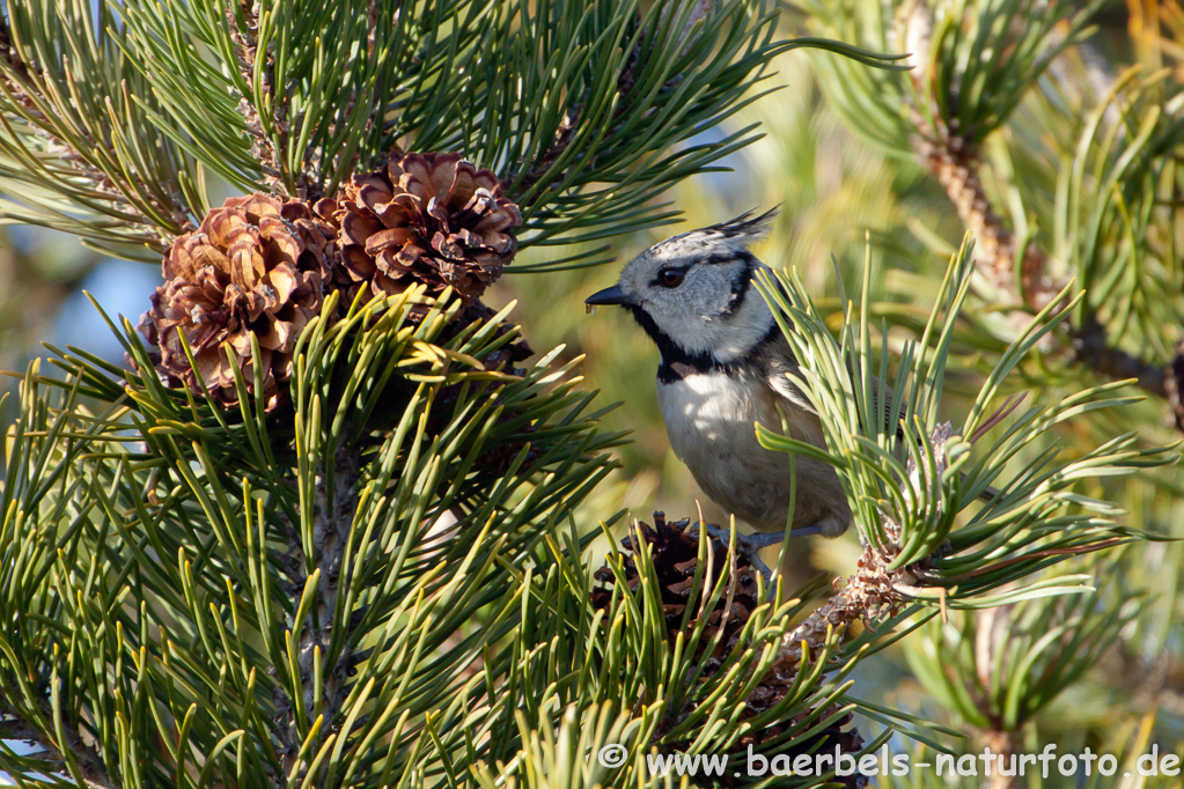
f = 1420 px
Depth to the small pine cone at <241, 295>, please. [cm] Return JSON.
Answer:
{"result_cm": 28.8}
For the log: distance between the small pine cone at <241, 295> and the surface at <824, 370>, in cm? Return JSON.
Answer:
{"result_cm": 12.1}
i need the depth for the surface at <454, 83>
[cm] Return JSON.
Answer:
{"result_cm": 33.2}
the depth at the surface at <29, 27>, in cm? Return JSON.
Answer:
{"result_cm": 31.9}
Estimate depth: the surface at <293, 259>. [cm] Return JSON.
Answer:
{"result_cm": 28.9}
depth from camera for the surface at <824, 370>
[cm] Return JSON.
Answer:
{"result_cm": 29.4}
